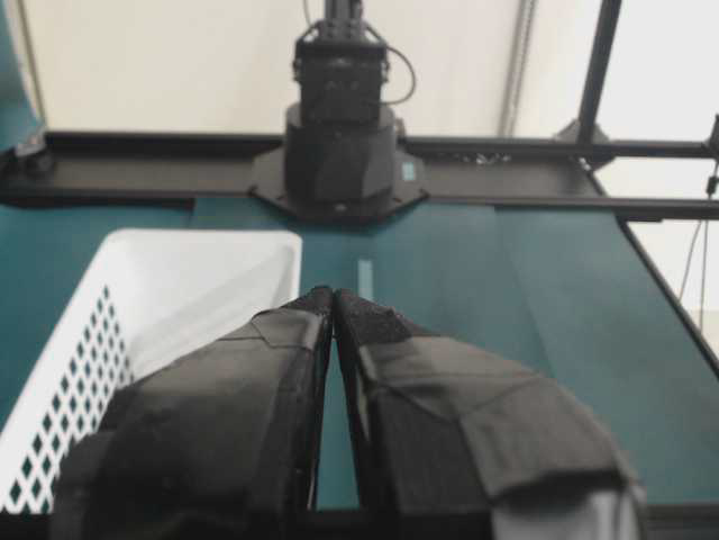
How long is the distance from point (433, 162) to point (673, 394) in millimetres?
434

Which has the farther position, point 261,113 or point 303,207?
point 261,113

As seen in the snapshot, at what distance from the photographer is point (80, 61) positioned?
4.529 ft

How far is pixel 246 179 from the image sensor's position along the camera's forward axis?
0.842 m

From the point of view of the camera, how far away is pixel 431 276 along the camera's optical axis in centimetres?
69.0

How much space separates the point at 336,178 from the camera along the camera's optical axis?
73.9 centimetres

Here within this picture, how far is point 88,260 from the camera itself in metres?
0.698

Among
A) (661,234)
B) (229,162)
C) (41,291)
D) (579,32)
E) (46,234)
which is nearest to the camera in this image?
(41,291)

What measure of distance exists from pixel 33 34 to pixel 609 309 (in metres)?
1.207

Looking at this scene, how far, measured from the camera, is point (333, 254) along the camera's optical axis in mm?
718

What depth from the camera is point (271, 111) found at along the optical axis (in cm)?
140.7

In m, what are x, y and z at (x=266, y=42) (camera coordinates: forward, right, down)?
(1.329, -0.148, -0.415)

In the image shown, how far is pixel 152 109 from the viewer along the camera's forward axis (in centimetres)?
142.6

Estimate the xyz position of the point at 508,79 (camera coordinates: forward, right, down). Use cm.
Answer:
(136.3, 30.9, -35.5)

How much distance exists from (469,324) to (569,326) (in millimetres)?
88

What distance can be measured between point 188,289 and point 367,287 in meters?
0.206

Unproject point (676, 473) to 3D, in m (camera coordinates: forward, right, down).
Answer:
(0.487, 0.226, 0.142)

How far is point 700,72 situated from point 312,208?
1001 millimetres

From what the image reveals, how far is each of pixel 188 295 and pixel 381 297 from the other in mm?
206

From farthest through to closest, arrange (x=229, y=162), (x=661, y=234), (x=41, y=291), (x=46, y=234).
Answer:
(x=661, y=234) → (x=229, y=162) → (x=46, y=234) → (x=41, y=291)

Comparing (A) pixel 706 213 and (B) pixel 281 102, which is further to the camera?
(B) pixel 281 102

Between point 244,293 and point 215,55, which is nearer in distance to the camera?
point 244,293

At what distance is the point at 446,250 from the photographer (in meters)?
0.734
